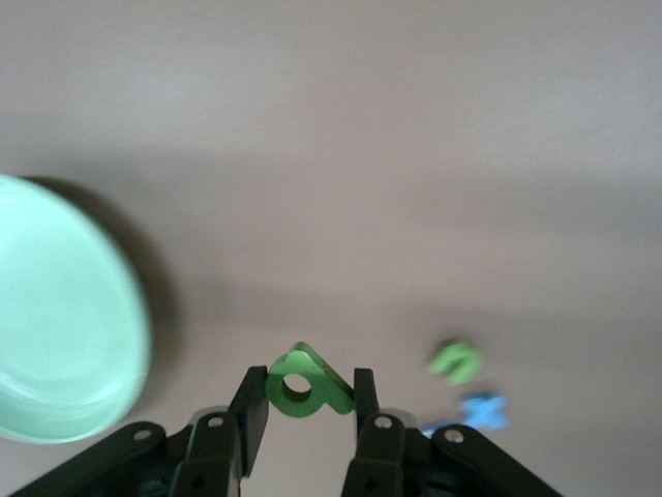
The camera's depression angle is 74 degrees.
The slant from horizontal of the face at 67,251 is 4 degrees.
